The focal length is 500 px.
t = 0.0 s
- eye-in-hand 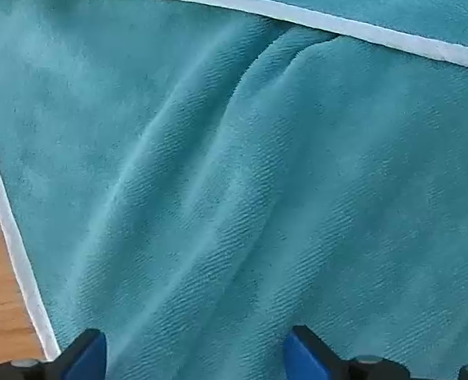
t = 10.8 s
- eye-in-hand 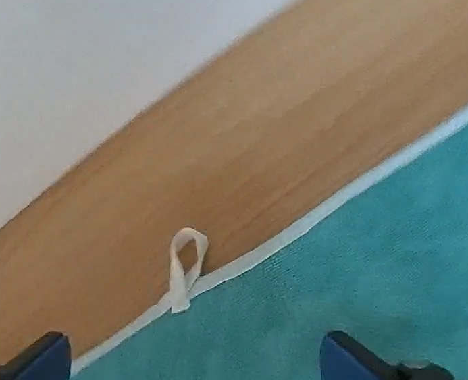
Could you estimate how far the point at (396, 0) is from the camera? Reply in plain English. It's roughly 222 millimetres from the lens.
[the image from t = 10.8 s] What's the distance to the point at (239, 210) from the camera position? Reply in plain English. Approximately 208 millimetres.
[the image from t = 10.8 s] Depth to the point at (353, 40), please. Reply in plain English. Around 221 millimetres.
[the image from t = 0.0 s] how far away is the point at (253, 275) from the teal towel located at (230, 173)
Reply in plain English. 36 millimetres
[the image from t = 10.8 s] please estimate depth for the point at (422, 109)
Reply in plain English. Somewhere near 198 millimetres.
